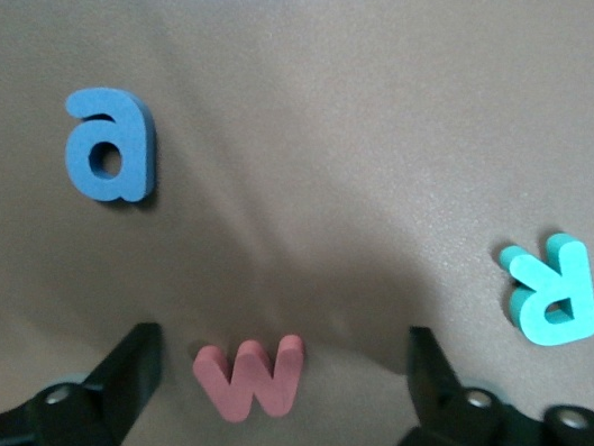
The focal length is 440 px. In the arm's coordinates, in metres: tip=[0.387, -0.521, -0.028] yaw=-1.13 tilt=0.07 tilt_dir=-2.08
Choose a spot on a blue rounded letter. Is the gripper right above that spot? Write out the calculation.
Blue rounded letter: at (110, 144)
Going straight down, the gripper lands at: (286, 349)
Error right in the picture ≈ -0.050 m
Error up in the picture ≈ 0.080 m
Picture right, in the arm's axes = (cos(yaw), sin(yaw)) = (cos(-1.13), sin(-1.13)) = (0.427, -0.904)
Picture up, in the arm's axes = (-sin(yaw), cos(yaw)) = (0.904, 0.427)
Move = error right * picture right + error up * picture up = -0.050 * (0.427, -0.904) + 0.080 * (0.904, 0.427) = (0.051, 0.079) m
Target = tip + move = (0.387, -0.521) + (0.051, 0.079) = (0.438, -0.442) m
Length of the move = sqrt(0.051^2 + 0.079^2) = 0.094 m
Lined up (within 0.02 m)? 0.094 >= 0.02, so no
